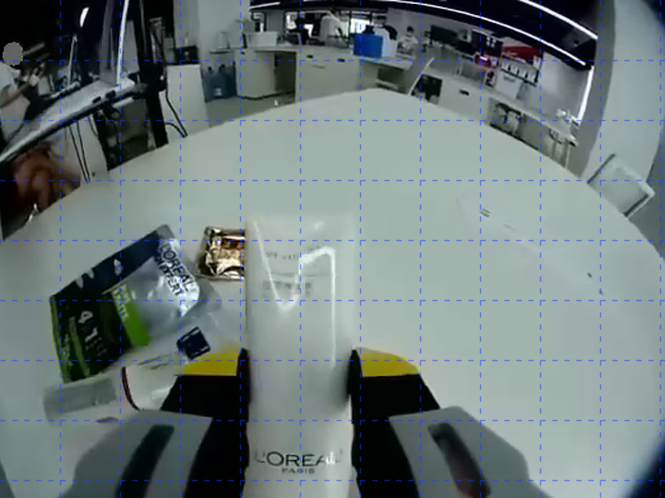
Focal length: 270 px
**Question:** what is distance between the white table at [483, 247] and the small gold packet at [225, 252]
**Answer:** Just about 26.9 cm.

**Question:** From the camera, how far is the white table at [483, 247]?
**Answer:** Looks like 26.8 cm.

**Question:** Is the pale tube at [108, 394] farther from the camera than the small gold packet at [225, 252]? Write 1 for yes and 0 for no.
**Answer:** 0

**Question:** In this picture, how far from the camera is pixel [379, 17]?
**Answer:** I'd estimate 370.0 cm.

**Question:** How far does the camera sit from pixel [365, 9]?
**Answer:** Pixel [365, 9] sits about 361.5 cm away.

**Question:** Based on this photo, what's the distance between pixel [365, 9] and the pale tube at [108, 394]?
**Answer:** The distance is about 593.4 cm.

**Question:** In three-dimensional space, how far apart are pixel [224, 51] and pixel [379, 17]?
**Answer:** It's about 315.4 cm.

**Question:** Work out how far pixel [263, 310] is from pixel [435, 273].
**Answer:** 18.2 cm

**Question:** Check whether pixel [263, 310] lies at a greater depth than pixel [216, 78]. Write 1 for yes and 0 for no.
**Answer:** 0

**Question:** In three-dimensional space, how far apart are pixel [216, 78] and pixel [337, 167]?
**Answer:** About 385.5 cm.

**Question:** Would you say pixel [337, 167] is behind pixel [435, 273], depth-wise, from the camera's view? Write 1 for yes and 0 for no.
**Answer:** 1

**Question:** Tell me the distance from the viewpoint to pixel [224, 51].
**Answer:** Estimated at 282.2 cm.

